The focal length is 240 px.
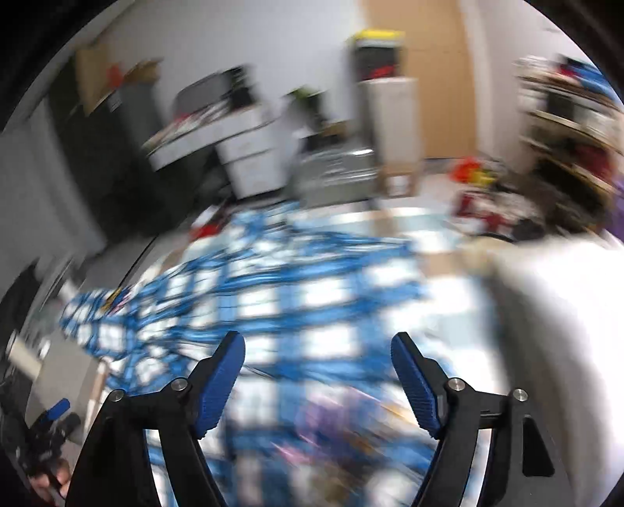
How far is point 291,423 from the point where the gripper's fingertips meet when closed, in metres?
0.12

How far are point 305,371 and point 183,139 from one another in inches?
64.20

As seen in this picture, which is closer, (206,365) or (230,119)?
(206,365)

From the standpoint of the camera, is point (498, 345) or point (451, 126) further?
point (451, 126)

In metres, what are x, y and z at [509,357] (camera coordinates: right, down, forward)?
(0.206, 0.091, 0.187)

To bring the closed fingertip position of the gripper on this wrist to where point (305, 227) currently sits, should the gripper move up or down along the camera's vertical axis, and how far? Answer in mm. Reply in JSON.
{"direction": "up", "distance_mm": 119}

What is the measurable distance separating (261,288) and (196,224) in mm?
1429

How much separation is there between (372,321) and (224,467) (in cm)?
22.2

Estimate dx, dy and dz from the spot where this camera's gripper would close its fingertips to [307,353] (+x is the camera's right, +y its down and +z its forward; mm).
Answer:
(-11, 51, 119)

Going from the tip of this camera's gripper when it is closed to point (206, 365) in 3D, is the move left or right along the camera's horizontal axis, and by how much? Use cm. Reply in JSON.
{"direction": "left", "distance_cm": 4.5}

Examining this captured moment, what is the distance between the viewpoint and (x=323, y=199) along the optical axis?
137.6 cm

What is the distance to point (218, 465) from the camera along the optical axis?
0.16m

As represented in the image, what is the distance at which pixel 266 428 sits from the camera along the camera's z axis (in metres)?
0.19

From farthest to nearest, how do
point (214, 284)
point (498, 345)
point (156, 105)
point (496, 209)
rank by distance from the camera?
1. point (156, 105)
2. point (496, 209)
3. point (214, 284)
4. point (498, 345)

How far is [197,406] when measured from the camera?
6.3 centimetres

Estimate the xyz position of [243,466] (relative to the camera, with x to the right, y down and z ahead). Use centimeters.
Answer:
(-6.8, 17.8, 16.1)

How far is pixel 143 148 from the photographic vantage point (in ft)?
4.19

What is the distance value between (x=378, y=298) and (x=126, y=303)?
454 millimetres

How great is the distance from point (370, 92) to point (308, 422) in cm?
149.8

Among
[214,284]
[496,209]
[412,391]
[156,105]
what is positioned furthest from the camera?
[156,105]

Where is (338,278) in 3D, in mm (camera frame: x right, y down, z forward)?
(28, 9, 320)

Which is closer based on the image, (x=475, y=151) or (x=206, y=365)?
(x=206, y=365)

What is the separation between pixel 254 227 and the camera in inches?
18.97

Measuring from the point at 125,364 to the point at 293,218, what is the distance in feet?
1.38

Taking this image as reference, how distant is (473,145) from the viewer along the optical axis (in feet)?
5.17

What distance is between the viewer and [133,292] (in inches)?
15.20

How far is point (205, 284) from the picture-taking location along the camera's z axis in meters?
0.37
